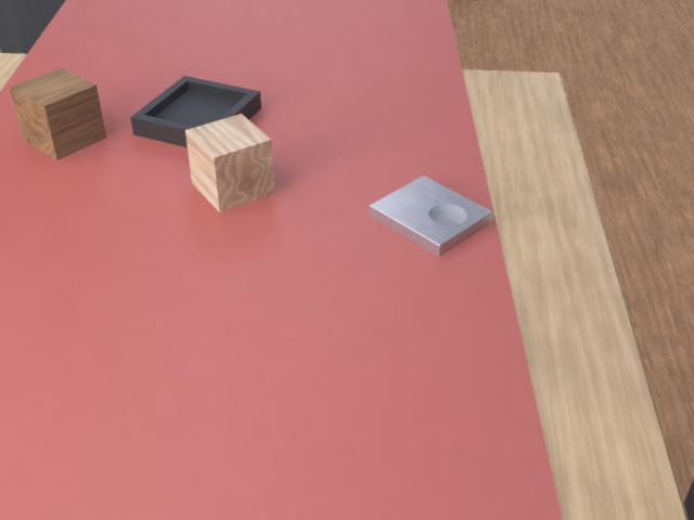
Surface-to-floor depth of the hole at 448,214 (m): 0.006
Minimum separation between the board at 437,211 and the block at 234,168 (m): 0.070
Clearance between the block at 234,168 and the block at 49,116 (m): 0.098
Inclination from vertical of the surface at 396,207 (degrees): 90
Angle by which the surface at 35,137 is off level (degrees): 90
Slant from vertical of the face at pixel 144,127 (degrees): 1
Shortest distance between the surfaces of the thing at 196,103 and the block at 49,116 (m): 0.020
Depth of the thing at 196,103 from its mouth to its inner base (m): 0.008
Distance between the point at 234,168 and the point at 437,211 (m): 0.137
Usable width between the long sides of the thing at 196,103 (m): 0.056
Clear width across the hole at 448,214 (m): 0.025
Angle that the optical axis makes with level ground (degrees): 38
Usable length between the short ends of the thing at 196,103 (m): 0.063
